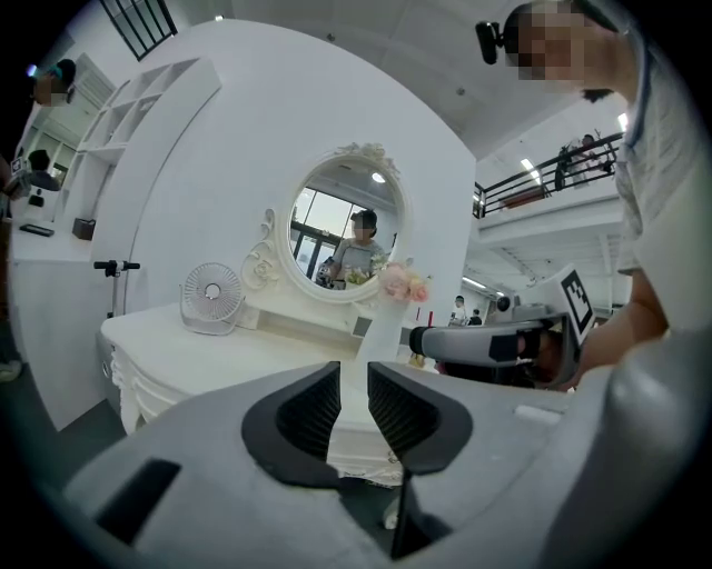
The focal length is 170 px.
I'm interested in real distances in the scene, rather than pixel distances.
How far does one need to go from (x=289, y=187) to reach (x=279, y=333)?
0.541 m

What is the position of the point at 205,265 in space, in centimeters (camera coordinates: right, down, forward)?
(-37.5, -3.9, 33.4)

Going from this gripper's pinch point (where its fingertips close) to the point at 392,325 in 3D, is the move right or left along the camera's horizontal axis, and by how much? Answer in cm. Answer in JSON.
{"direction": "right", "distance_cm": 7.4}

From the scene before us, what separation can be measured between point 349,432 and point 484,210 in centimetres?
398.6

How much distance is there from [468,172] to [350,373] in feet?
4.009

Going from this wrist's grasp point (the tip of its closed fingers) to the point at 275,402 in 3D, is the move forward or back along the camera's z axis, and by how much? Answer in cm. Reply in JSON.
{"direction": "back", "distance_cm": 5.3}

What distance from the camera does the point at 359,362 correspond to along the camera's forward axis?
384 mm

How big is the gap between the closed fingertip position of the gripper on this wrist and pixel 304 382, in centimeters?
4.8

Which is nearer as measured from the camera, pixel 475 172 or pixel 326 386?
pixel 326 386

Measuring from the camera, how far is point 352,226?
700mm

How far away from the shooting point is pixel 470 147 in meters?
2.955

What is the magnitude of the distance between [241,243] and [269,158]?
0.367m

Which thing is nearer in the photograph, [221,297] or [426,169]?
[221,297]

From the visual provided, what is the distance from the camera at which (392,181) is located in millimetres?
669

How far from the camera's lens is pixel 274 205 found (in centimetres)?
56.2

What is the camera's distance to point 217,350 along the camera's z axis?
0.306m

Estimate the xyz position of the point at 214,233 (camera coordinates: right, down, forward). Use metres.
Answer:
(-0.549, -0.182, 0.524)

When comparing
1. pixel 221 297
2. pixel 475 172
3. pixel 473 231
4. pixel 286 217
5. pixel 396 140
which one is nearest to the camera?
pixel 221 297

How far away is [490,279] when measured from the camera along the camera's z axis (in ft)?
13.362

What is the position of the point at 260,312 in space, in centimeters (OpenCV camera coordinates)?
(-29.8, 10.1, 48.0)

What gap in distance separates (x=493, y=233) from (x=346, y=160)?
3044 millimetres

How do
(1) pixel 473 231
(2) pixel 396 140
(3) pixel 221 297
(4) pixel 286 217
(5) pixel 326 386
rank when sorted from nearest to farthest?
(5) pixel 326 386 → (3) pixel 221 297 → (4) pixel 286 217 → (2) pixel 396 140 → (1) pixel 473 231

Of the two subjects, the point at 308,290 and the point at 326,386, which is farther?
the point at 308,290

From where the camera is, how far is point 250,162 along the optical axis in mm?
534

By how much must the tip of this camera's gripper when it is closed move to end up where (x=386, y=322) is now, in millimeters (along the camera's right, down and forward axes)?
(61, 43, 264)

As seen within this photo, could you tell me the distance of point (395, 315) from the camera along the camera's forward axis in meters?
0.372

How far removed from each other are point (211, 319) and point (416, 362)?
26.61 inches
